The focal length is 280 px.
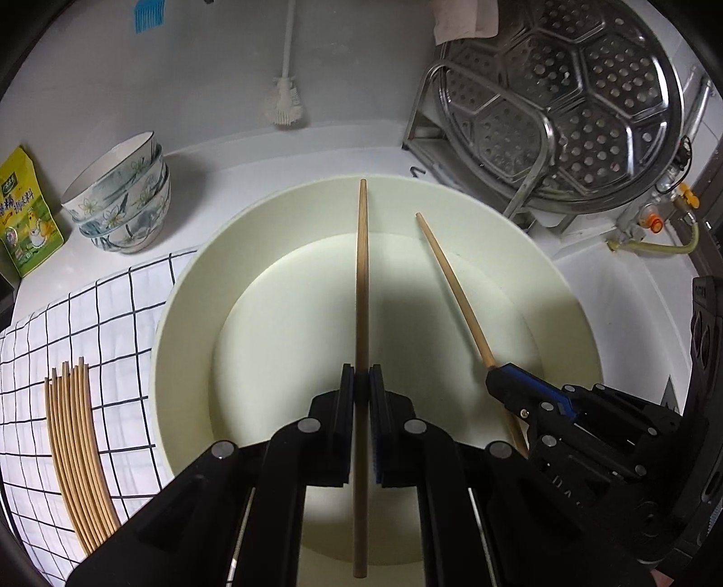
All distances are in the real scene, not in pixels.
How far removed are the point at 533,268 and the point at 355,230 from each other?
158mm

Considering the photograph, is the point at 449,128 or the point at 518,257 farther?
the point at 449,128

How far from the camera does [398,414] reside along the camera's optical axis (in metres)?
0.09

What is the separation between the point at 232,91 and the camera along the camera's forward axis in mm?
226

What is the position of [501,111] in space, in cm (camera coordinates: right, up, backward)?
(15.5, 21.1, -22.2)

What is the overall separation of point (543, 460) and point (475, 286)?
17.4 centimetres

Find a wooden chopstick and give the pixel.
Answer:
(362, 280)

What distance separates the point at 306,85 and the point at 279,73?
3.9 cm

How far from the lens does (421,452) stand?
6.9 centimetres

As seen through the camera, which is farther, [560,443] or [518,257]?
[518,257]

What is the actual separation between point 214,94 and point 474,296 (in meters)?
0.36

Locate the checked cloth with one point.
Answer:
(104, 316)

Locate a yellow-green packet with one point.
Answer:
(23, 212)

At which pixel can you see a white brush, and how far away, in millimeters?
(285, 104), 257 millimeters

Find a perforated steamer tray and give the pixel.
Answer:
(565, 100)

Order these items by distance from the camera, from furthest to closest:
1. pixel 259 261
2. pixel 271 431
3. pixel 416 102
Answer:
pixel 416 102
pixel 259 261
pixel 271 431

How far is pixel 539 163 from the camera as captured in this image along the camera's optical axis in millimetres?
198

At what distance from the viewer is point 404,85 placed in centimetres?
30.0

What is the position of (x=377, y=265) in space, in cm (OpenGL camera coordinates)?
(1.3, 3.0, -22.3)

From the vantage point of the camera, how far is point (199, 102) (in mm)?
217

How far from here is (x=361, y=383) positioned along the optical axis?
0.12 metres

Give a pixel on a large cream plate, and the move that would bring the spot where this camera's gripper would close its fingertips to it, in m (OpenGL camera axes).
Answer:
(190, 294), offset (-0.096, 0.040, -0.006)

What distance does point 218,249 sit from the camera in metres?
0.15
